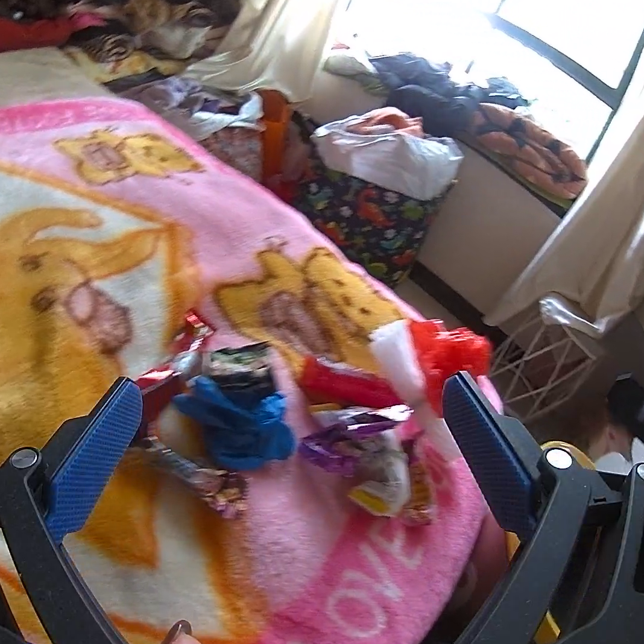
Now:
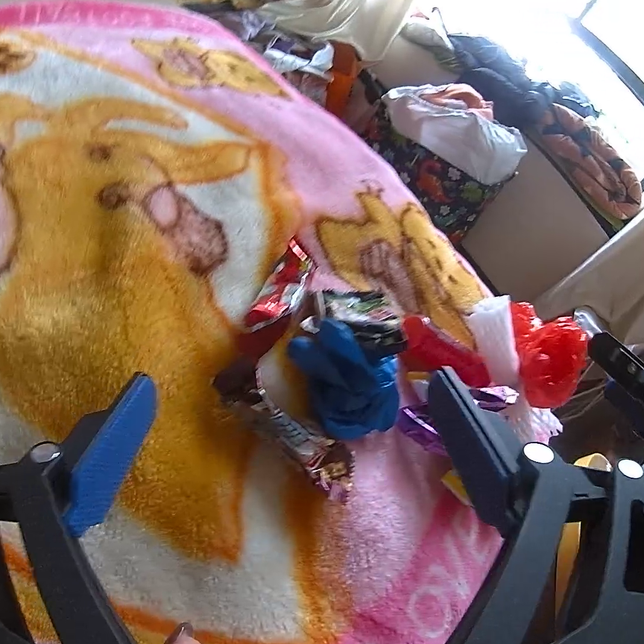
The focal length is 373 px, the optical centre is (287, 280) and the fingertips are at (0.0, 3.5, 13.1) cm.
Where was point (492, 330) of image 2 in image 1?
[389, 355]
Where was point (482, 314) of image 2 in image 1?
[378, 341]
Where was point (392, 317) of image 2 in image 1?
[264, 365]
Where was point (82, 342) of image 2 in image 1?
[28, 415]
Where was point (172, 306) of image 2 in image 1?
[89, 382]
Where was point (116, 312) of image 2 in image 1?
[49, 391]
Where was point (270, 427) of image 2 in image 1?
[164, 464]
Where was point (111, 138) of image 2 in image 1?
[39, 249]
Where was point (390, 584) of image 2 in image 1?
[302, 589]
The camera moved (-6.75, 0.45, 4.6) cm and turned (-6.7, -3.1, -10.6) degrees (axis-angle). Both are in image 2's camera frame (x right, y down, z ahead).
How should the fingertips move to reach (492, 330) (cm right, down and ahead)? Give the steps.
In image 1: (389, 355)
Lens distortion: too large to triangulate
Depth ≈ 24.8 cm
Right of the camera ≈ 15.5 cm
Down from the camera ≈ 3.8 cm
Offset = (right, down, depth) - fingertips = (15.5, 3.8, 24.8) - (0.0, 3.5, 13.1) = (15.5, 0.3, 11.7) cm
Between the fingers? no
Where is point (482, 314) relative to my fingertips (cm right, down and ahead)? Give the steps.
In image 1: (378, 341)
Lens distortion: too large to triangulate
Depth ≈ 25.9 cm
Right of the camera ≈ 15.1 cm
Down from the camera ≈ 2.6 cm
Offset = (right, down, depth) - fingertips = (15.1, 2.6, 25.9) - (0.0, 3.5, 13.1) = (15.1, -0.9, 12.8) cm
Between the fingers? no
